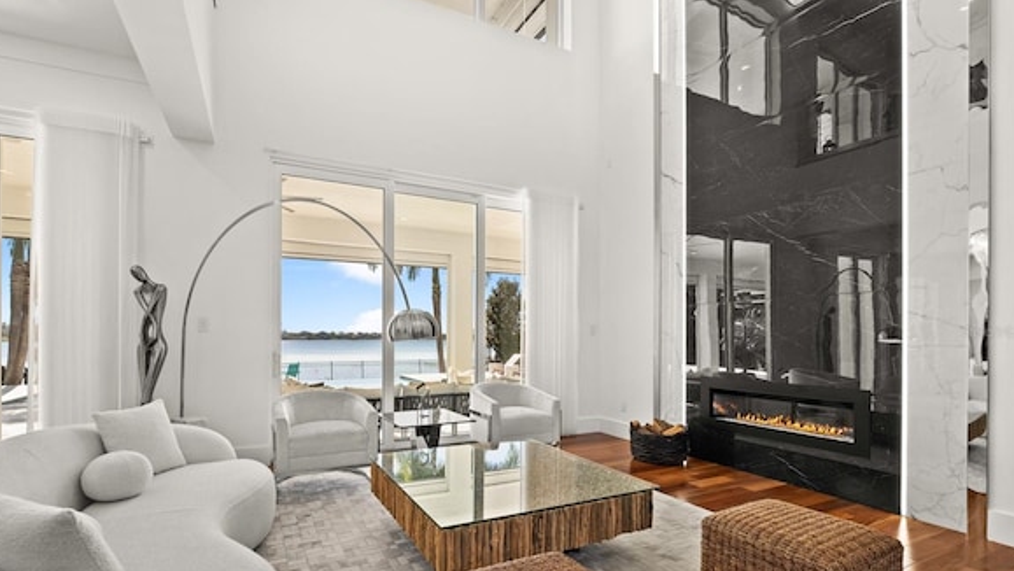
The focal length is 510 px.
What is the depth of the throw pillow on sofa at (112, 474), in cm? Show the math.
Edges: (80, 476), (153, 476)
True size ≈ 32.7 cm
Size in pixels = 153 − 80 = 73 px
Depth = focal length × true size / size in pixels = 510 × 32.7 / 73 = 228.5 cm
